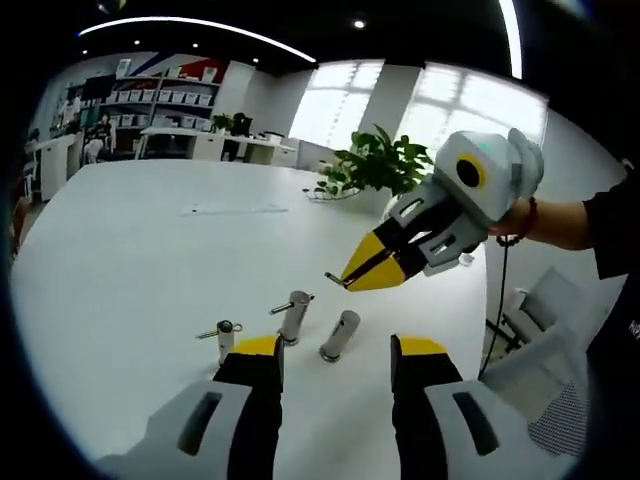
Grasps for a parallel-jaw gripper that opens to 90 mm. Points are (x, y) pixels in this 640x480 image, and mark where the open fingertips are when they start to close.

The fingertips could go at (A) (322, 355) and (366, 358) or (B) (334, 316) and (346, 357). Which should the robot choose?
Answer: B

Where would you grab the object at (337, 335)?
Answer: [[336, 317], [344, 357]]

